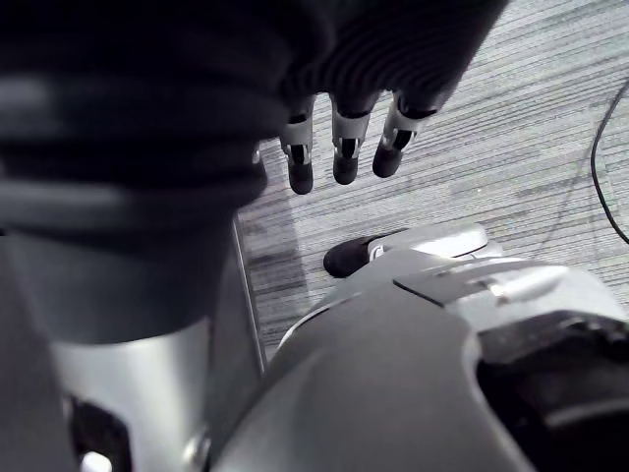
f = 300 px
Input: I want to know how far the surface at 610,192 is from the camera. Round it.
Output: 0.45 m from the camera.
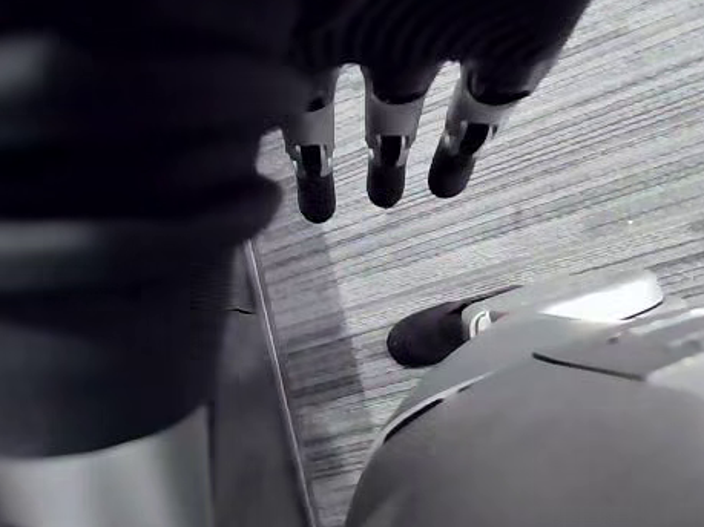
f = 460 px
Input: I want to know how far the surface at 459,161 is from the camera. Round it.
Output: 0.17 m from the camera.
